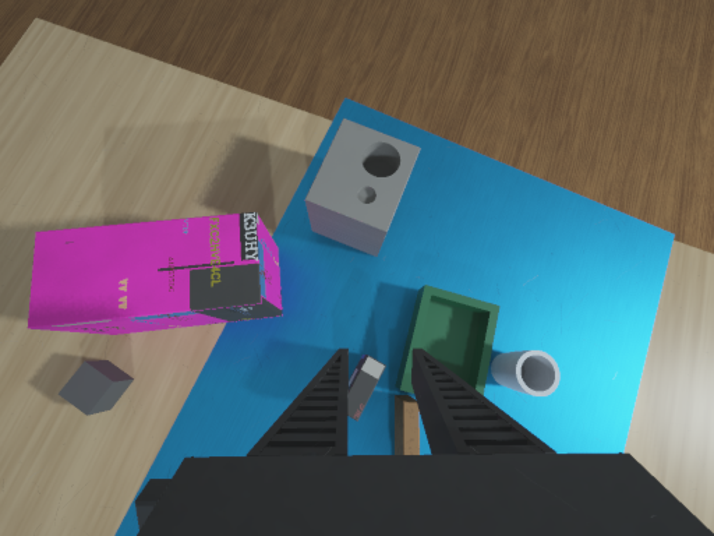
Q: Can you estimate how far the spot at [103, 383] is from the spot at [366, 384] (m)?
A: 0.190 m
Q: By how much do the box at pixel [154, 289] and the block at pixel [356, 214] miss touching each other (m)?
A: 0.034 m
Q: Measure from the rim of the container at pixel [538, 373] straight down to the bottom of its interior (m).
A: 0.040 m
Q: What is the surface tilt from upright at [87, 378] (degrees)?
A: 90 deg
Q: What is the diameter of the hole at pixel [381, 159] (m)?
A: 0.029 m
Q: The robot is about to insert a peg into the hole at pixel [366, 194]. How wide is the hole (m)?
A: 0.014 m
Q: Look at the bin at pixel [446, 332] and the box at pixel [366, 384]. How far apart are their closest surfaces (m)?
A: 0.018 m
